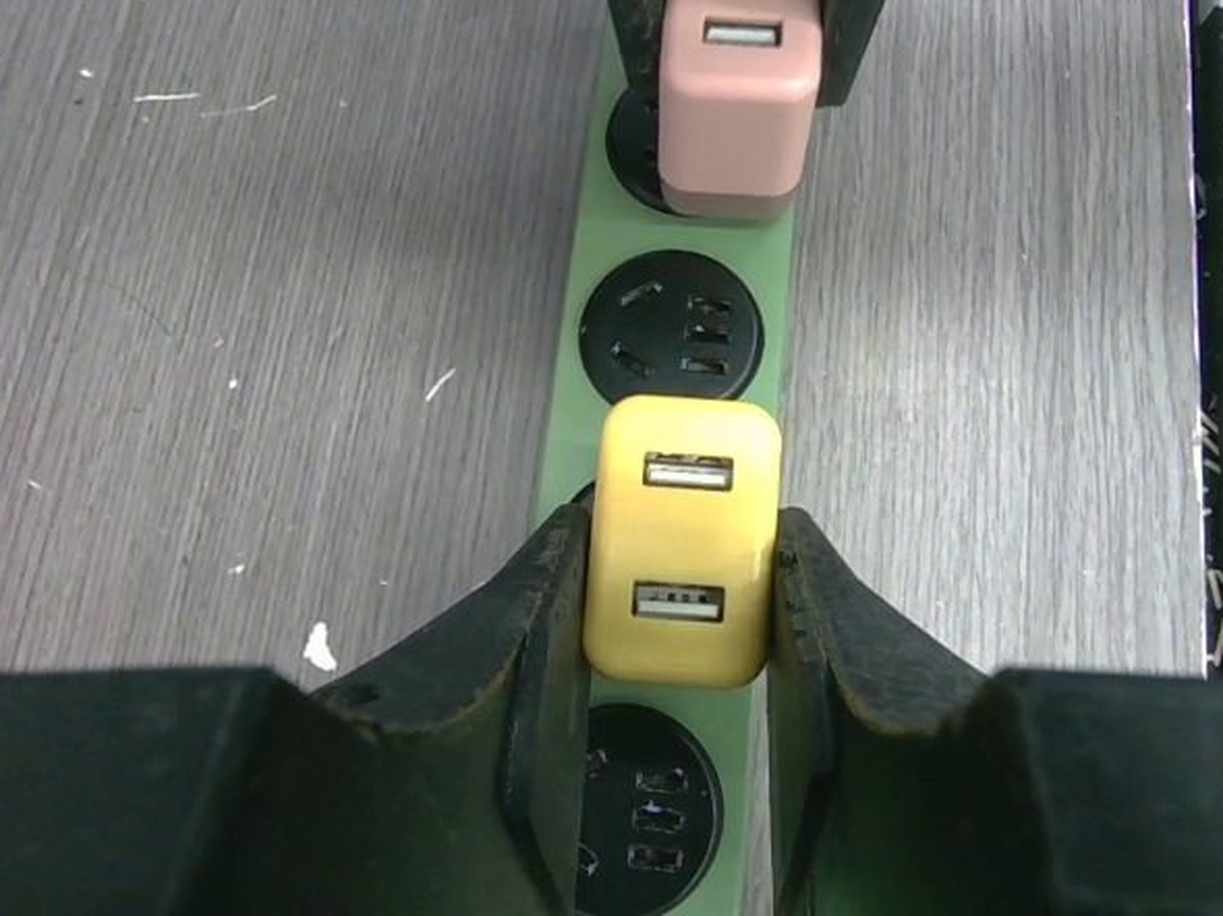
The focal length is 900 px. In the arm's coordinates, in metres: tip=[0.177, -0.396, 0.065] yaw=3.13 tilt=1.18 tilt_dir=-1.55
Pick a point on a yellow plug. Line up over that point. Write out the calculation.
Yellow plug: pixel (685, 510)
Spot straight below the gripper: (672, 531)
Gap right in the picture ≈ 0.003 m
Gap up in the picture ≈ -0.002 m
Picture right, in the arm's axes = (cos(yaw), sin(yaw)) = (cos(3.13), sin(3.13)) = (-1.000, 0.012)
Picture up, in the arm's axes = (-sin(yaw), cos(yaw)) = (-0.012, -1.000)
Move = gap right × picture right + gap up × picture up = 0.003 × (-1.000, 0.012) + (-0.002) × (-0.012, -1.000) = (-0.003, 0.002) m
New position = tip + move = (0.177, -0.396) + (-0.003, 0.002) = (0.174, -0.394) m
Length of the move = √((-0.003)² + 0.002²) = 0.004 m
Lined up before moving (within 0.02 m)? 0.004 < 0.02, so yes
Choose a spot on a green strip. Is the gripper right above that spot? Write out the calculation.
Green strip: pixel (624, 231)
Spot straight below the gripper: (672, 531)
Gap right in the picture ≈ -0.012 m
Gap up in the picture ≈ 0.065 m
Picture right, in the arm's axes = (cos(yaw), sin(yaw)) = (cos(3.13), sin(3.13)) = (-1.000, 0.012)
Picture up, in the arm's axes = (-sin(yaw), cos(yaw)) = (-0.012, -1.000)
Move = gap right × picture right + gap up × picture up = -0.012 × (-1.000, 0.012) + 0.065 × (-0.012, -1.000) = (0.011, -0.065) m
New position = tip + move = (0.177, -0.396) + (0.011, -0.065) = (0.188, -0.461) m
Length of the move = √(0.011² + (-0.065)²) = 0.066 m
Lined up (within 0.02 m)? 0.066 ≥ 0.02, so no
